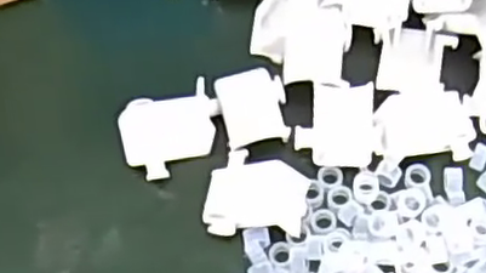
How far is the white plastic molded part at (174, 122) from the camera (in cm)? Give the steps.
Edge pixels: (121, 142), (219, 108)
Real size ≈ 3.6 cm
Apparent size = √((219 − 121)² + (142 − 108)²) = 104 px
Focal length ≈ 800 px
Depth = focal length × real size ÷ apparent size = 800 × 3.6 ÷ 104 = 27.7 cm
